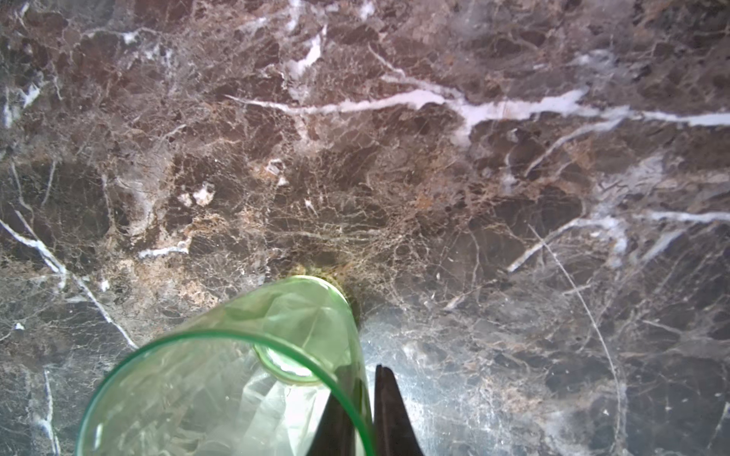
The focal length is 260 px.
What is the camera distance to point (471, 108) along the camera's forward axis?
137 mm

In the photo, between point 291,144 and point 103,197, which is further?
point 103,197

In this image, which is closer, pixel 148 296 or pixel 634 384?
pixel 634 384

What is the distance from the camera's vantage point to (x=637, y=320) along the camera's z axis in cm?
13.2

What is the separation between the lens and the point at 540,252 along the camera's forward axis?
137mm

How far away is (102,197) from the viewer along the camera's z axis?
187mm

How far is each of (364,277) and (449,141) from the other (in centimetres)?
8.8

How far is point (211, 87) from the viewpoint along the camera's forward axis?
0.164 meters

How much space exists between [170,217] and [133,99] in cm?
7.9

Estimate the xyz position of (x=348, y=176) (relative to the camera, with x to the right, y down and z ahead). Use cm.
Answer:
(-0.8, -3.3, 15.3)

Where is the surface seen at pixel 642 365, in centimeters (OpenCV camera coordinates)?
(14.6, 6.3, 13.3)

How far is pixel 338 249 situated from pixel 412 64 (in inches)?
4.19

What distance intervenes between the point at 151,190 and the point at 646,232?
0.965ft

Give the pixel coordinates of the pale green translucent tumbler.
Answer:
[236, 379]

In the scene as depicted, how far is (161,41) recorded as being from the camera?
0.549ft

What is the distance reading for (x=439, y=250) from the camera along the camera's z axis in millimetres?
147

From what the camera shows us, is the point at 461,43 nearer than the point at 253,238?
Yes

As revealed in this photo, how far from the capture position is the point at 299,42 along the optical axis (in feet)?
0.495
